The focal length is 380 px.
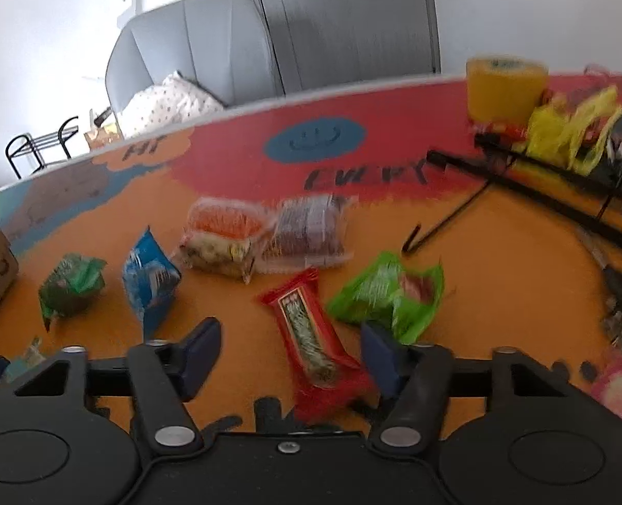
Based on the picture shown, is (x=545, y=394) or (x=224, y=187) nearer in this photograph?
(x=545, y=394)

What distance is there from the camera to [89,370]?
0.078 m

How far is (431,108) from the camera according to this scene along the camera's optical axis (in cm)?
36.0

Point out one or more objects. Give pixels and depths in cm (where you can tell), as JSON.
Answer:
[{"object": "blue packet", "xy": [149, 280], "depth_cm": 19.7}, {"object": "red wrapped bar", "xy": [312, 347]}, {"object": "dark green packet", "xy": [72, 280], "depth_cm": 20.9}, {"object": "bright green pouch", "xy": [386, 296], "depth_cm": 16.5}]

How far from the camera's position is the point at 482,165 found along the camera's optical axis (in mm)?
245

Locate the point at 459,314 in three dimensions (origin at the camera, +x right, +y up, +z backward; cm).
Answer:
(7.5, -3.2, -18.1)

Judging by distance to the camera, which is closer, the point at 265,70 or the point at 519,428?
the point at 519,428

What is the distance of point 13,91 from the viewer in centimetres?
169.9

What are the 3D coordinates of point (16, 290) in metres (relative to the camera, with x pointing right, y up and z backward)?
(-0.260, -0.038, -0.268)

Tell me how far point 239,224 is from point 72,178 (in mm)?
329

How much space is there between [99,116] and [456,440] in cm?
209.5

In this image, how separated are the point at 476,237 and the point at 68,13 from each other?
223.2 centimetres

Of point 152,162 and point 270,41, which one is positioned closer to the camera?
point 152,162

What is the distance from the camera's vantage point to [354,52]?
67.47 inches

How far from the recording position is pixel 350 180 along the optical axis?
11.34 inches

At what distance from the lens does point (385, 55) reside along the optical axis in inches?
67.79

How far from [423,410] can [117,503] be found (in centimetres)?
5.4

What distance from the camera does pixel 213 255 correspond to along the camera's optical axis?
22.6 centimetres
